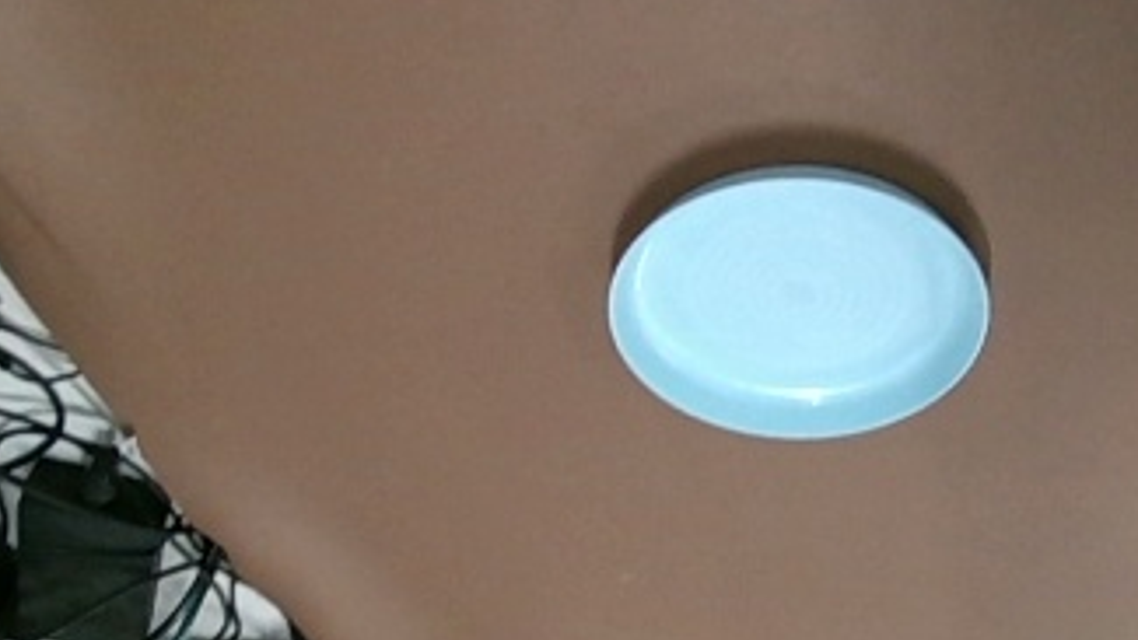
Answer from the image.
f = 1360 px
**Do you think the blue plate at x=800, y=302 is too wide for the gripper fingers if they open to 8 cm?**
Yes.

**Should the blue plate at x=800, y=302 go left or right if it is to be horizontally centred in this photo?**
Left.

